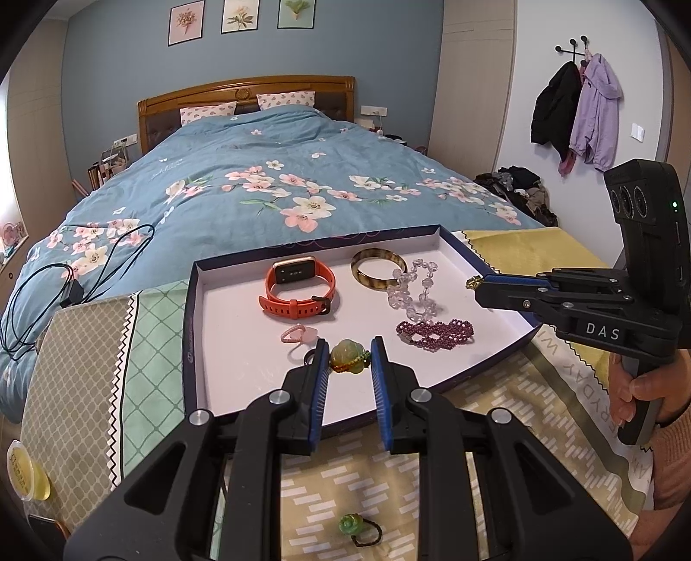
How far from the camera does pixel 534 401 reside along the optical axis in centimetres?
17.0

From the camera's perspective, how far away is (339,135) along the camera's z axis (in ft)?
4.699

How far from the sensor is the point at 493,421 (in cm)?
6.3

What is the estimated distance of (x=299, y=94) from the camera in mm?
1611

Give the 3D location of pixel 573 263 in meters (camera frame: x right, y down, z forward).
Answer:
(0.406, -0.027, 0.352)

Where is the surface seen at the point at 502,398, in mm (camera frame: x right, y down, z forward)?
(127, 100, 177)

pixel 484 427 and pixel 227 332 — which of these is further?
pixel 227 332

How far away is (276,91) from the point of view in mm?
1635

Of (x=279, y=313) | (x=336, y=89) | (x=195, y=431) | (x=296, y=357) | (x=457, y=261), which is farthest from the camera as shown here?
(x=336, y=89)

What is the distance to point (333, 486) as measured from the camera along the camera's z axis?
126 millimetres

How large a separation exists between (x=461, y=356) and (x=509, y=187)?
1630 mm

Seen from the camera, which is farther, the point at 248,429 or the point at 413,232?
the point at 413,232

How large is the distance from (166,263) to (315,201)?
0.347m

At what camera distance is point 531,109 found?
1219mm

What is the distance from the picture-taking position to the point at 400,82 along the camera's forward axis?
6.320 ft

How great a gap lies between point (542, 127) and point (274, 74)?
1978mm

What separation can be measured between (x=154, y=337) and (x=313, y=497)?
192mm
